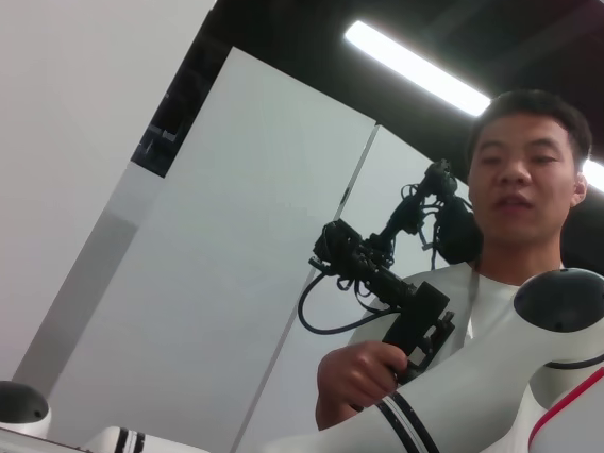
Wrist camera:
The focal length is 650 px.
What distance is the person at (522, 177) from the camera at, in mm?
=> roughly 872 millimeters
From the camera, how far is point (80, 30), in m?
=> roughly 0.788 meters
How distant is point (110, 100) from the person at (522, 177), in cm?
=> roughly 54.3 centimeters
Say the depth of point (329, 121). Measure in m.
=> roughly 1.460 meters
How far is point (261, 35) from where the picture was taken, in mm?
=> roughly 4324 millimeters
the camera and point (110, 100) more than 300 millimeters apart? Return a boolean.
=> true
